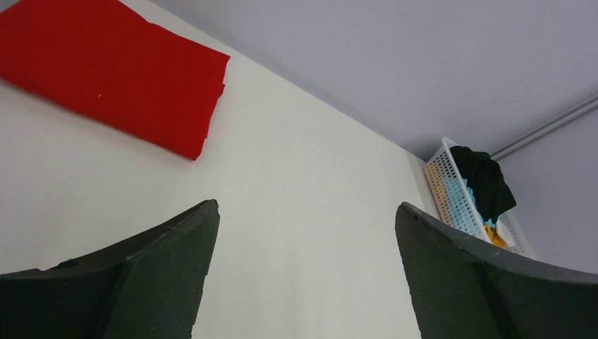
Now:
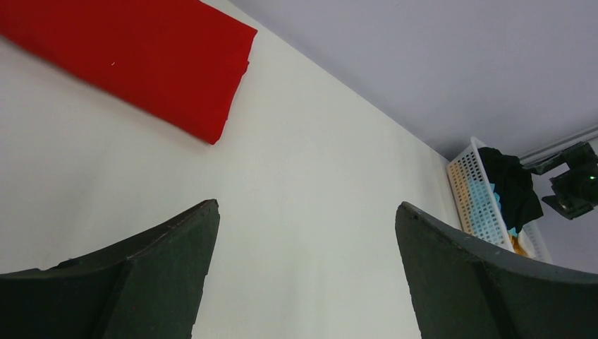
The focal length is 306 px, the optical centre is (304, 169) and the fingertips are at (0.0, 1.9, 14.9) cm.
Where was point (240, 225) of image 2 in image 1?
[230, 229]
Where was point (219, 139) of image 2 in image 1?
[200, 155]
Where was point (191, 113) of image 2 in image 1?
[172, 133]
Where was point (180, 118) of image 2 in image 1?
[162, 138]
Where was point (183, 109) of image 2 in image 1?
[165, 130]
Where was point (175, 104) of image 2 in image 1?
[157, 126]
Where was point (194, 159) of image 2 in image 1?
[176, 173]
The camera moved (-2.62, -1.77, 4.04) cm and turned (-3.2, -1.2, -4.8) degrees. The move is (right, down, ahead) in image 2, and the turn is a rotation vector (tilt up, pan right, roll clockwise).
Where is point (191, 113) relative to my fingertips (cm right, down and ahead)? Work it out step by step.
Same point in image 1: (172, 133)
Lens distortion: small
Without the rotation = (172, 133) rotated by (3.2, 1.2, 4.8) degrees = (183, 105)
Shift in x = 183 - 191 = -8 px, too small to triangulate
Depth by eye ≈ 36.1 cm
Right of the camera = (x - centre x) * depth / focal length = (191 - 304) * 36.1 / 306 = -13.3 cm
Down from the camera = (y - centre y) * depth / focal length = (113 - 169) * 36.1 / 306 = -6.6 cm
Offset = (right, down, depth) - fingertips = (-13.3, -6.6, 36.1) - (0.0, 1.9, 14.9) = (-13.3, -8.5, 21.2) cm
Would the fingertips close on that exact spot? no
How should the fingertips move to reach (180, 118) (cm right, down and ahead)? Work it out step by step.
Same point in image 1: (162, 138)
Lens distortion: small
Without the rotation = (162, 138) rotated by (3.2, 1.2, 4.8) degrees = (172, 109)
Shift in y = 109 - 118 = -9 px, too small to triangulate
Depth by eye ≈ 35.7 cm
Right of the camera = (x - centre x) * depth / focal length = (180 - 304) * 35.7 / 306 = -14.5 cm
Down from the camera = (y - centre y) * depth / focal length = (118 - 169) * 35.7 / 306 = -6.0 cm
Offset = (right, down, depth) - fingertips = (-14.5, -6.0, 35.7) - (0.0, 1.9, 14.9) = (-14.5, -7.9, 20.8) cm
Would the fingertips close on that exact spot? no
